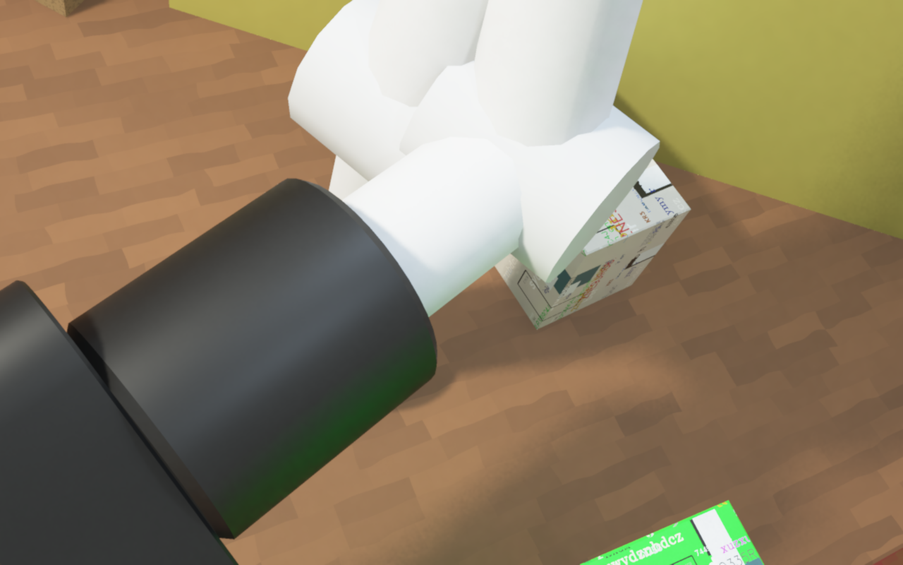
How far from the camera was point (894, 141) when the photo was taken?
554 millimetres

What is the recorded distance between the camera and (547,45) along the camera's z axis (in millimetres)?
264

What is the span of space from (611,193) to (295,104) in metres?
0.11

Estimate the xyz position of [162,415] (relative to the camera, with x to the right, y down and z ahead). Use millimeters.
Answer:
(-69, 32, 230)

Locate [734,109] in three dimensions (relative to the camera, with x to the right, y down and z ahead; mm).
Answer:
(162, -99, 557)

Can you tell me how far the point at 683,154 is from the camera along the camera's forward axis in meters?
0.60

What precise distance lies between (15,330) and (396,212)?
104 mm

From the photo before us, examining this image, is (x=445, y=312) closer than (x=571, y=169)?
No

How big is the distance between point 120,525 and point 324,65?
155 mm

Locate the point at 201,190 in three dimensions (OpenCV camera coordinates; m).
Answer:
(-0.134, -0.049, 0.519)

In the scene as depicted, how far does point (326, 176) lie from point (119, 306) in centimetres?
30.3

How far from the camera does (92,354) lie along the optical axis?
0.24m

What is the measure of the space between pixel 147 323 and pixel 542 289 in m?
0.29

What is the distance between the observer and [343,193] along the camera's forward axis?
35.8 centimetres

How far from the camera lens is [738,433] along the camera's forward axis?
521 millimetres

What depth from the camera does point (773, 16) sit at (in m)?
0.50

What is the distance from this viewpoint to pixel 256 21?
573mm

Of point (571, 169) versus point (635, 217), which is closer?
point (571, 169)

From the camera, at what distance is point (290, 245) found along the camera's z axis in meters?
0.25

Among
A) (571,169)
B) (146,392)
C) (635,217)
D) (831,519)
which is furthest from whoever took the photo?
(831,519)

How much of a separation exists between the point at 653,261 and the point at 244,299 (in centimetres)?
36.5

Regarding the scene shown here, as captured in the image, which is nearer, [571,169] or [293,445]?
[293,445]

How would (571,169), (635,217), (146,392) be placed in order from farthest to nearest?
(635,217) → (571,169) → (146,392)
